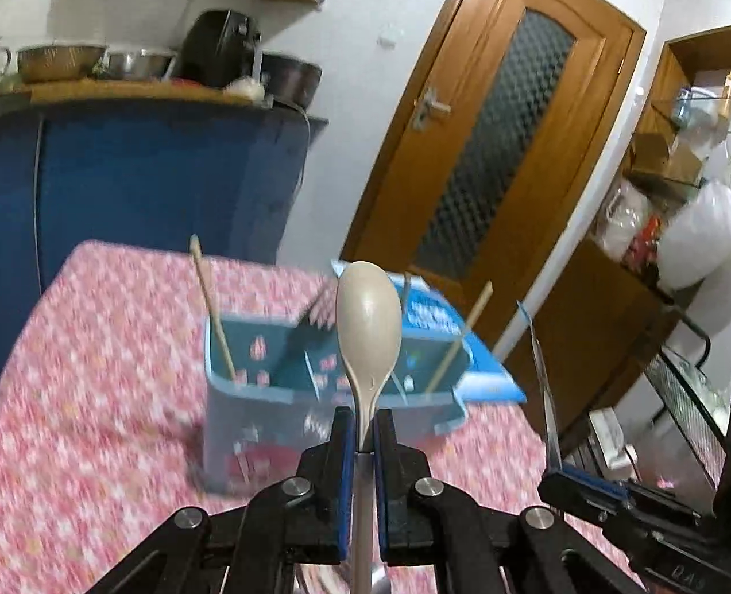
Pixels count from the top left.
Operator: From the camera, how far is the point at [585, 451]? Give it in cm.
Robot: 50.8 cm from the camera.
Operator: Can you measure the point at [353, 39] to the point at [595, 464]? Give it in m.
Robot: Straight line: 1.634 m.
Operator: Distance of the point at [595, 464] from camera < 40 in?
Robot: Yep.
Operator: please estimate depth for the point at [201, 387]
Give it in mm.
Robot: Estimated at 269 mm.
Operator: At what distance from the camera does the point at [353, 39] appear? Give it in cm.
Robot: 121.5 cm or so.
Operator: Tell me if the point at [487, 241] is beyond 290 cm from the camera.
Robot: Nope.
